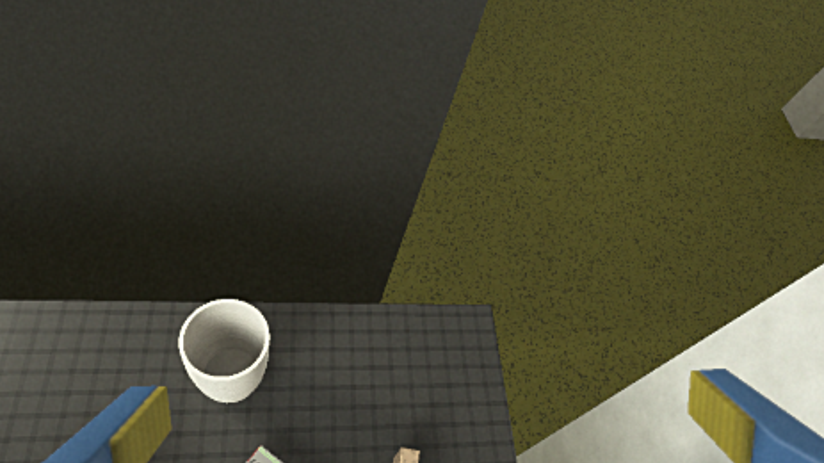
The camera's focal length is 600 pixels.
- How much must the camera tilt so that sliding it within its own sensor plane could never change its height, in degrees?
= 34
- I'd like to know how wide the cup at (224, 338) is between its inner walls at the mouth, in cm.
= 5.3
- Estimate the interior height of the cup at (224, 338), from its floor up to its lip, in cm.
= 7.3
